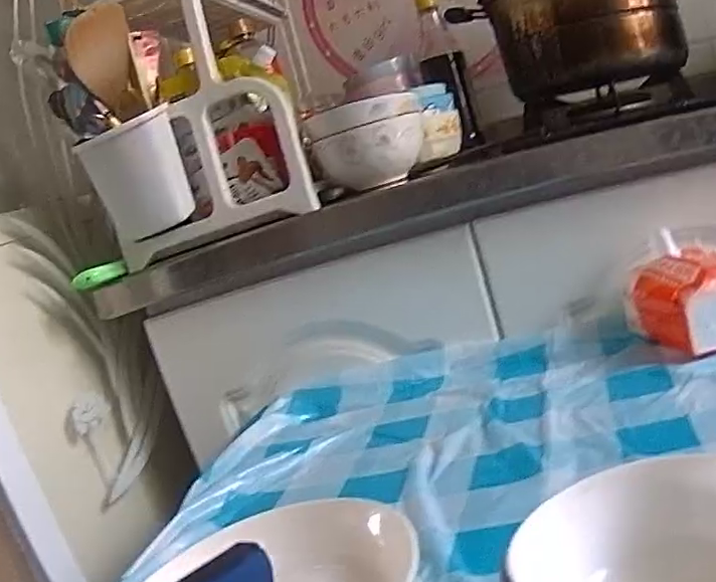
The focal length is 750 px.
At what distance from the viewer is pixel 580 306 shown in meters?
0.727

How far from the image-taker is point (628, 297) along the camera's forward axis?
0.659 m

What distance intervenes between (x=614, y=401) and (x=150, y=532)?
598mm

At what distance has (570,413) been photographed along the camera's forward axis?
55.2 cm

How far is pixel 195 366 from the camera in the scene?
836 millimetres

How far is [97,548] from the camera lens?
0.781 meters

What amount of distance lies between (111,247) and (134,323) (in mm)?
102

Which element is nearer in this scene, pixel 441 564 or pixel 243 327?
pixel 441 564

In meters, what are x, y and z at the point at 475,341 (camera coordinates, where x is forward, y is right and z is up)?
(0.759, 0.119, -0.051)

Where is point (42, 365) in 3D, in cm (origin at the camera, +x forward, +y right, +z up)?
(79.0, -35.8, -7.3)

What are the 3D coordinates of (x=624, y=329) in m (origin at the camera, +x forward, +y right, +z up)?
(0.688, 0.255, -0.035)

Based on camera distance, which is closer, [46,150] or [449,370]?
[449,370]

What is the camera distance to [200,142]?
77.3 centimetres

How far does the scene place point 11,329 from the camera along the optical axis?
0.758m

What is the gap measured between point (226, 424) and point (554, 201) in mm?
436

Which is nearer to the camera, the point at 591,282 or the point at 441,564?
the point at 441,564

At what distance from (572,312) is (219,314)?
0.376 metres

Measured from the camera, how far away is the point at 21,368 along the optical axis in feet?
2.480

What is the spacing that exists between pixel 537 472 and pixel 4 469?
48.8 cm

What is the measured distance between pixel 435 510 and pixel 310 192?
39.0 cm

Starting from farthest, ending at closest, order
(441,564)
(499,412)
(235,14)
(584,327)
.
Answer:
(235,14) > (584,327) > (499,412) > (441,564)

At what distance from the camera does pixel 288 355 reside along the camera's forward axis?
2.647 ft

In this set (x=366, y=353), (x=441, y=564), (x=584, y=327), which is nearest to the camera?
(x=441, y=564)
